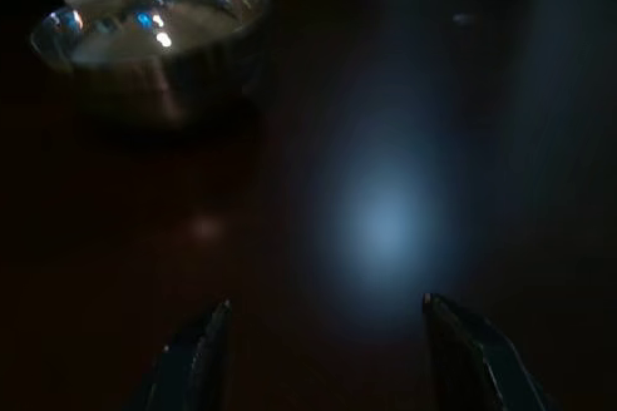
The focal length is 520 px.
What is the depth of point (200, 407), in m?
0.08
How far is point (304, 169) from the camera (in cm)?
28.3
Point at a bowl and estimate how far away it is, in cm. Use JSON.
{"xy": [151, 38], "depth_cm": 36.9}
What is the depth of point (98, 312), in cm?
21.3
